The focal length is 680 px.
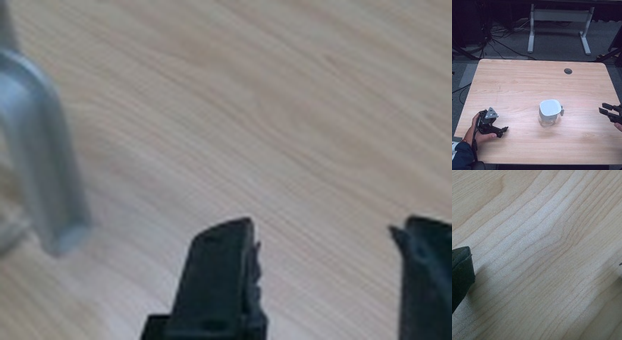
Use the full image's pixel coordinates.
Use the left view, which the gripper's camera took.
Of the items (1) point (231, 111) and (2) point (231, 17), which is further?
(2) point (231, 17)

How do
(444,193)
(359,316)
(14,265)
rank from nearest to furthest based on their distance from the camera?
(359,316) < (14,265) < (444,193)

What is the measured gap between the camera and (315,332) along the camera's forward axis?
0.261 m

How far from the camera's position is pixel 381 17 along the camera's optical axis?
45.4 centimetres

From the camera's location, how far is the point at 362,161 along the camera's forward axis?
0.340 metres

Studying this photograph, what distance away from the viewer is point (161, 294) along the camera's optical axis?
0.275 metres

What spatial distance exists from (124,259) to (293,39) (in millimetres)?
201

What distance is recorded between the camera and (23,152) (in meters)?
0.245

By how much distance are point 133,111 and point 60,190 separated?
11.3 centimetres

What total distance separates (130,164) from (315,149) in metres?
0.093

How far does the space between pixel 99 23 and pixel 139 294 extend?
0.221 meters

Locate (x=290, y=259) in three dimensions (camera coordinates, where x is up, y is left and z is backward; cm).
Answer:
(-3.9, -2.8, -29.1)

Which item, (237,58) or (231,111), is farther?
(237,58)

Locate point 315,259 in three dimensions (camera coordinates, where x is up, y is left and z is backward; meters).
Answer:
(-0.039, -0.039, -0.290)

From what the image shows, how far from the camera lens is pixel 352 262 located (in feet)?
0.946

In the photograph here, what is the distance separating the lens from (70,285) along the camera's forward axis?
10.99 inches

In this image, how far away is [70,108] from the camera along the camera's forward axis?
14.65 inches

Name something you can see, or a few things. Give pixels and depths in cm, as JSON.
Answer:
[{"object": "grey handle", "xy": [32, 158], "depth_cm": 24.8}]
